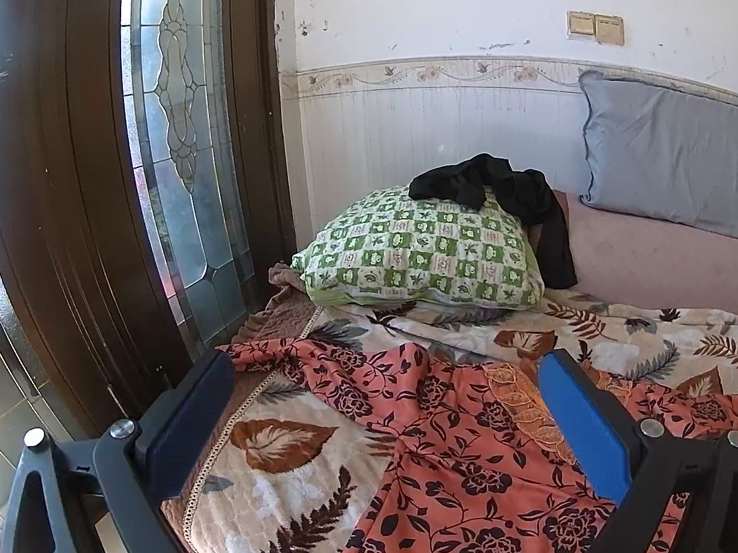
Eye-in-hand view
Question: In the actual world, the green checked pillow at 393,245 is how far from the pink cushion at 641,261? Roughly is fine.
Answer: 0.60 m

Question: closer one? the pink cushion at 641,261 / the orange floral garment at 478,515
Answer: the orange floral garment

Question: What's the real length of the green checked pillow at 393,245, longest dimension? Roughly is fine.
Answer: 0.51 m

